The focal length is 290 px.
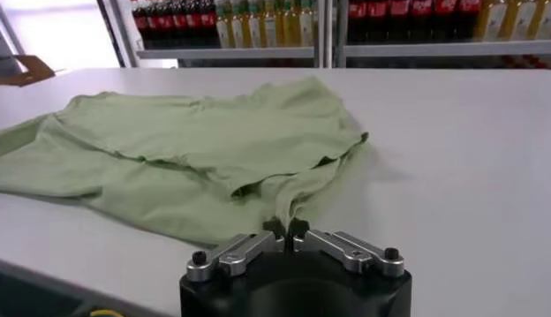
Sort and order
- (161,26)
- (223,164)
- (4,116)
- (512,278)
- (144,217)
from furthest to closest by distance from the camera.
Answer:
(161,26) > (4,116) > (223,164) > (144,217) > (512,278)

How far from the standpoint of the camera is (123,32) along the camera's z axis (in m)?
2.134

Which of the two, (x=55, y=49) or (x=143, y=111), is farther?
(x=55, y=49)

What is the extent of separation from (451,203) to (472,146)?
12.2 cm

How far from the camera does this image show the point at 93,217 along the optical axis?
29.6cm

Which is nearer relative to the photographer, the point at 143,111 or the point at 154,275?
the point at 154,275

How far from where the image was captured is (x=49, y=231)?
0.284 meters

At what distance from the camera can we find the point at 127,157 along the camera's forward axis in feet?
1.231

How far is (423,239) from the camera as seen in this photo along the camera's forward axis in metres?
0.241

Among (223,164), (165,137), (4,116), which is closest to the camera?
(223,164)

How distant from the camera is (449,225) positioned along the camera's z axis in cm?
25.2

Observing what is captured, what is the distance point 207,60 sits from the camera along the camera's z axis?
60.69 inches

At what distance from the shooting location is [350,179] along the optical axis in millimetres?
318

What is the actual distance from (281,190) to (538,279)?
204 millimetres

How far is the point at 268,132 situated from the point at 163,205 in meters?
0.165

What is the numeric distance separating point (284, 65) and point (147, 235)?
124.4 centimetres

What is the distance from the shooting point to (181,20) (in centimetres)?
128.0

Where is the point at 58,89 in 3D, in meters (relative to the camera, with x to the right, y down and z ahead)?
(-0.532, -0.169, 0.720)

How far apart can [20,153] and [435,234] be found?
1.790 ft

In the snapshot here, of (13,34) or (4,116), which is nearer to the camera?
(4,116)

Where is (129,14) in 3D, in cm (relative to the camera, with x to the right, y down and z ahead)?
(-103.4, -101.7, 208.1)

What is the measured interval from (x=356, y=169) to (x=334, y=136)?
0.053 metres

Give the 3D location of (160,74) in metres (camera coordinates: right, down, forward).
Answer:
(-0.292, -0.213, 0.747)
